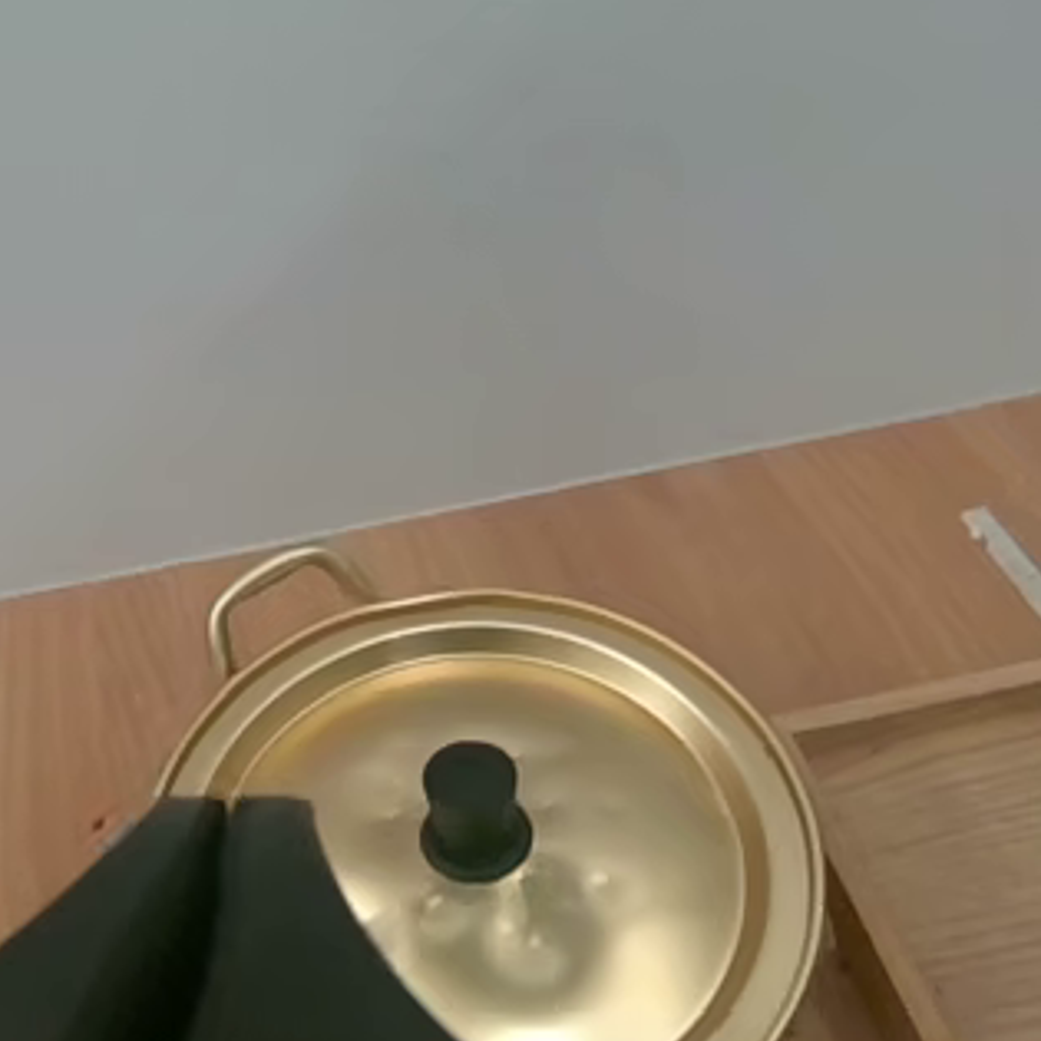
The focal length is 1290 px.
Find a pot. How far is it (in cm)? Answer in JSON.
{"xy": [563, 824], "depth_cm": 32.7}
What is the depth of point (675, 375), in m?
0.523
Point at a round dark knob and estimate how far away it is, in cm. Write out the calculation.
Position in the image: (474, 834)
Endpoints: (475, 741), (475, 880)
Size in pixels = 880 - 741 = 139 px
Physical size ≈ 3.4 cm
Distance = focal length × physical size / size in pixels = 1290 × 3.4 / 139 = 31.6 cm
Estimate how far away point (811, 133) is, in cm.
46.1
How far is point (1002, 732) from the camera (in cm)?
42.0
